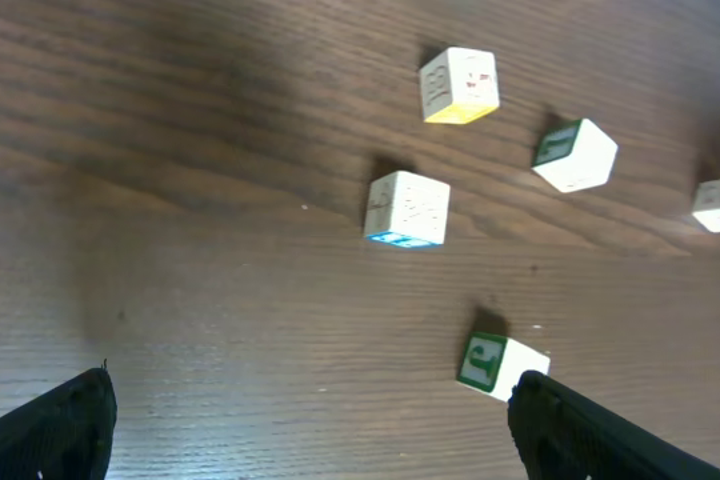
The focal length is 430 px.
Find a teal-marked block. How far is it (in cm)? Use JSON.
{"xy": [407, 210], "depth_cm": 20.3}
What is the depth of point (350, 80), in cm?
23.3
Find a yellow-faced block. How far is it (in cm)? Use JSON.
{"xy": [460, 84], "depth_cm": 22.3}
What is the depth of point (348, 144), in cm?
22.9
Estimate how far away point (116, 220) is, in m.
0.19
